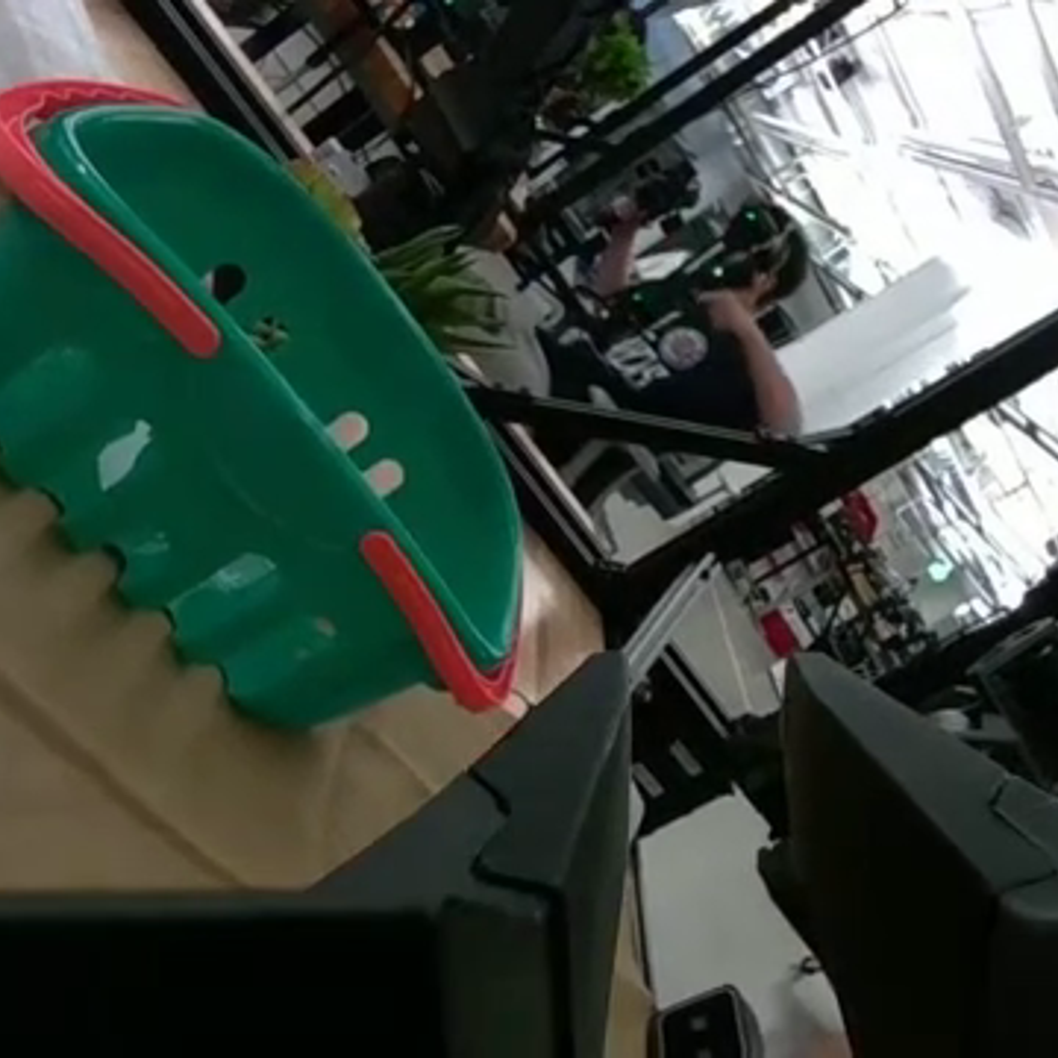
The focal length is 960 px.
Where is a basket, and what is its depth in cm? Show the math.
Location: (174, 342)
Edge pixels: (12, 193), (507, 688)
Apparent size = sqrt((507 - 12)**2 + (688 - 193)**2) = 700 px
Physical size ~ 20.5 cm
Distance = focal length * physical size / apparent size = 960 * 20.5 / 700 = 28.1 cm
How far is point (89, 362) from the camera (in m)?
0.27
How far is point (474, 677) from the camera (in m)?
0.31
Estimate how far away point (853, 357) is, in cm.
406.6
